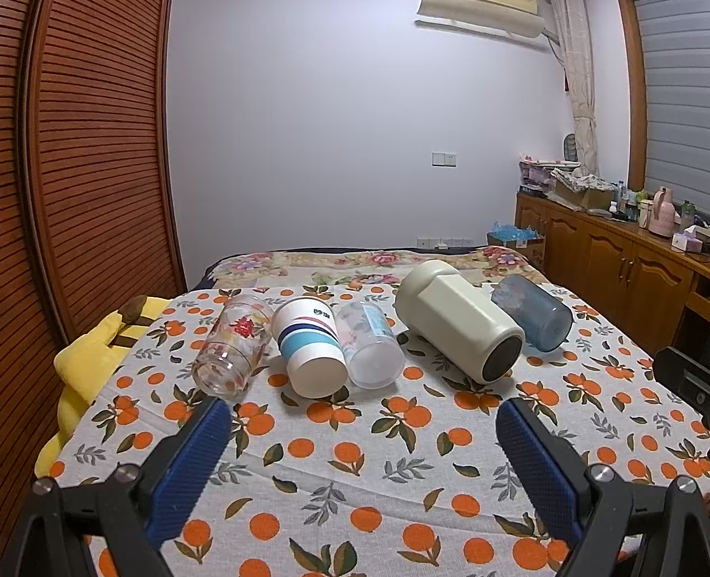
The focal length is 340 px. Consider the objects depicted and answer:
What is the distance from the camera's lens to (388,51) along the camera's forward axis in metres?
1.86

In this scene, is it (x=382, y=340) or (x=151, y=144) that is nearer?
(x=382, y=340)

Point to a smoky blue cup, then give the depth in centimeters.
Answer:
(533, 311), 36.8 centimeters

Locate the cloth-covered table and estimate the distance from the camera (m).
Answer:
(357, 498), 0.206 m

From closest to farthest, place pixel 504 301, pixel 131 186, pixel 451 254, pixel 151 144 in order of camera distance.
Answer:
pixel 504 301 → pixel 131 186 → pixel 151 144 → pixel 451 254

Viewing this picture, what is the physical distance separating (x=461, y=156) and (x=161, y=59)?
1.93 m

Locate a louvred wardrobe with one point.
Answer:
(33, 186)

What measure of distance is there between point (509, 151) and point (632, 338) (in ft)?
5.14

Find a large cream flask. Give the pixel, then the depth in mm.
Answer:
(460, 320), 319 mm

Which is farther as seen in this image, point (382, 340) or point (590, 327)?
point (590, 327)

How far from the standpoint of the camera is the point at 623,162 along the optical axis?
1.55 m

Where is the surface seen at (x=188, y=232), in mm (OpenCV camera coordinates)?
(-1201, -414, 2248)

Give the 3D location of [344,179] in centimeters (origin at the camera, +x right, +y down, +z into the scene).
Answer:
(-7.1, -72.3, 220.6)

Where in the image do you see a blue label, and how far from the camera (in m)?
(377, 319), 0.340 m

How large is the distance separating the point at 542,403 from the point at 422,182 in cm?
214.6

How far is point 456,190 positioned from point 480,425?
224.5 centimetres

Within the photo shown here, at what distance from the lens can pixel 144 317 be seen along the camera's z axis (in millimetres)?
618

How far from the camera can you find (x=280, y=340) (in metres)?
0.32

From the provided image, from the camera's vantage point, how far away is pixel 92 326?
0.71 metres

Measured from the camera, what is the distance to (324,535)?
17.8 cm

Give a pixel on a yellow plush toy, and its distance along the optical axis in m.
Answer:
[89, 359], 0.446 m

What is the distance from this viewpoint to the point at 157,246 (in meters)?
1.12

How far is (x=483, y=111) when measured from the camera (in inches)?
80.90
